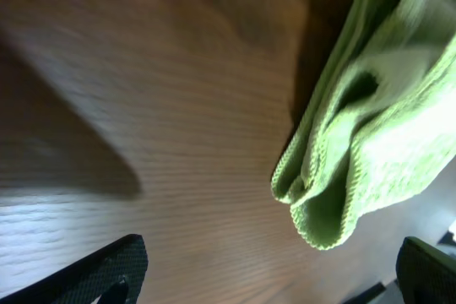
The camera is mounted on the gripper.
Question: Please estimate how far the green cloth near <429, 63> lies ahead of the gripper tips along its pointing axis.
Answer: ~23 millimeters

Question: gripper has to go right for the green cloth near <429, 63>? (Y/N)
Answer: Y

